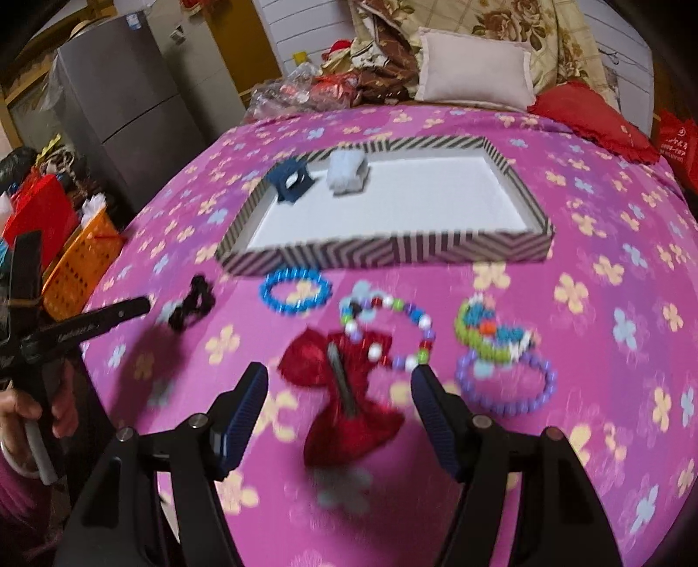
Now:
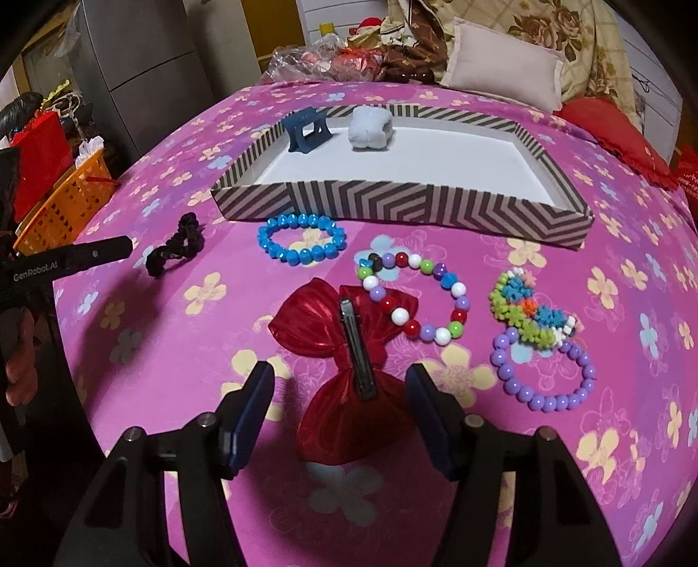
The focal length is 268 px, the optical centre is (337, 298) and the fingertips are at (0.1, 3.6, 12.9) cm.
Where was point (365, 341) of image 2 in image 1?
[349, 375]
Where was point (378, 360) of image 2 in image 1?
[360, 389]
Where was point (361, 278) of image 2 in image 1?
[344, 324]
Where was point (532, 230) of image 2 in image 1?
[496, 254]
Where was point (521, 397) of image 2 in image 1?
[483, 406]
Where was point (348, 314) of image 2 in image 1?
[334, 355]
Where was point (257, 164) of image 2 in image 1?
[250, 221]
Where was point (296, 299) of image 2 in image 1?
[296, 345]
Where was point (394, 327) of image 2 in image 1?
[370, 362]
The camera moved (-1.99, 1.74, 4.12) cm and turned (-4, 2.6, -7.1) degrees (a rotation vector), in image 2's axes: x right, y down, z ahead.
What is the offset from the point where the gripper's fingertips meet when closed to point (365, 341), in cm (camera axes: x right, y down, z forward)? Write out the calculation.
Match in image 1: (349, 375)
Lens distortion: small
Without the rotation = (349, 375) rotated by (4, -2.6, 7.1) degrees = (328, 355)
Disparity in x = 328 - 365 = -37 px
Pixels from centre = 328 - 337 = -9 px
Depth = (focal length * move right - pixels from centre * move ahead) / disparity = (268 * (-1.99) - (-9) * 4.12) / (-37) = (-533.32 - (-37.08)) / (-37) = -496.24 / (-37) = 13.4 cm
Right of the camera = (x - centre x) * depth / focal length = (365 - 337) * 13.4 / 268 = 1.4 cm
Down from the camera = (y - centre y) * depth / focal length = (341 - 298) * 13.4 / 268 = 2.2 cm
From the fingertips = (right, down, depth) - fingertips = (1.4, 2.2, 13.4) - (0.1, 3.6, 12.9) = (1.3, -1.4, 0.5) cm
Between the fingers? maybe
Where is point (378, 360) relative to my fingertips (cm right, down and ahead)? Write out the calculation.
Match in image 1: (360, 389)
Lens distortion: small
Without the rotation = (360, 389) rotated by (4, -2.6, 7.1) degrees = (337, 370)
Disparity in x = 337 - 378 = -41 px
Pixels from centre = 337 - 337 = 0 px
Depth = (focal length * move right - pixels from centre * move ahead) / disparity = (268 * (-1.99) - 0 * 4.12) / (-41) = (-533.32 - 0) / (-41) = -533.32 / (-41) = 13.0 cm
Right of the camera = (x - centre x) * depth / focal length = (378 - 337) * 13.0 / 268 = 2.0 cm
Down from the camera = (y - centre y) * depth / focal length = (360 - 298) * 13.0 / 268 = 3.0 cm
From the fingertips = (right, down, depth) - fingertips = (2.0, 3.0, 13.0) - (0.1, 3.6, 12.9) = (1.9, -0.6, 0.1) cm
Between the fingers? yes
